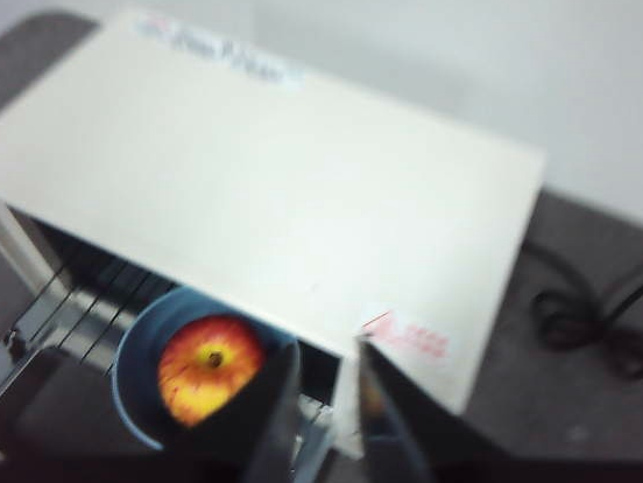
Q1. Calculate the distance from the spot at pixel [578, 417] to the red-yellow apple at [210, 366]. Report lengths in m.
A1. 0.348m

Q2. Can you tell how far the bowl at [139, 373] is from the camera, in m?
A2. 0.357m

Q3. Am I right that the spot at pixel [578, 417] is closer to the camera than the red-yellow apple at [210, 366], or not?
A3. no

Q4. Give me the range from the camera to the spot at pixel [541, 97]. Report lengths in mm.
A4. 540mm

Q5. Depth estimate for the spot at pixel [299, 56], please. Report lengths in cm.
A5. 63.9cm

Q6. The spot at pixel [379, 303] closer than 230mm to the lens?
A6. no

